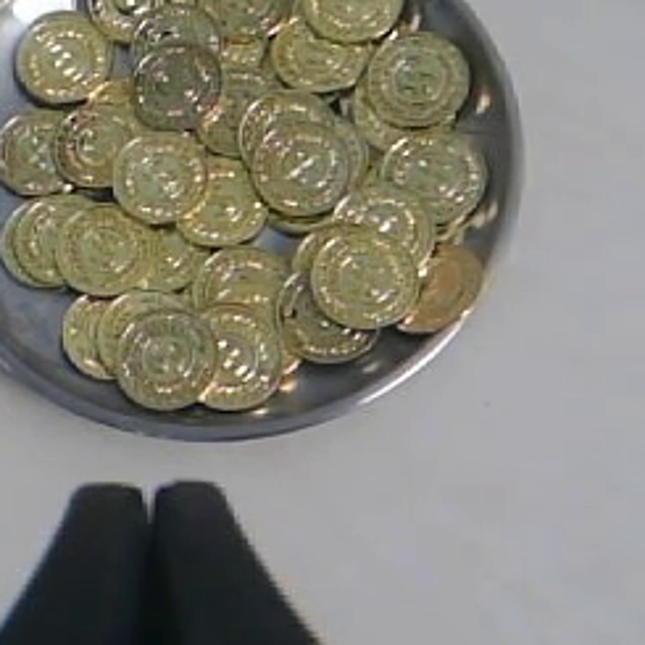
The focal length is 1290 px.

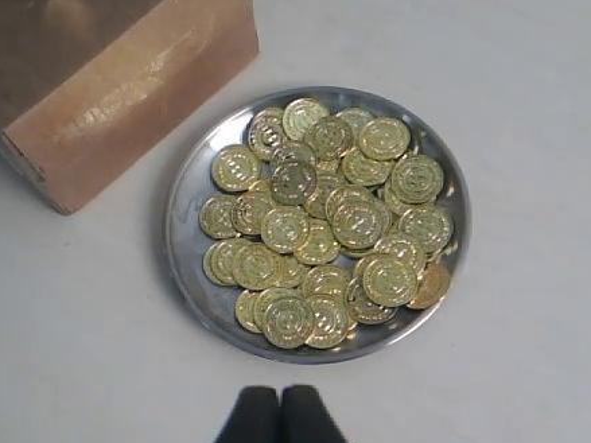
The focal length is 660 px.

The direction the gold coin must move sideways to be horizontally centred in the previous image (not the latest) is right.
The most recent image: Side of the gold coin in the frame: right.
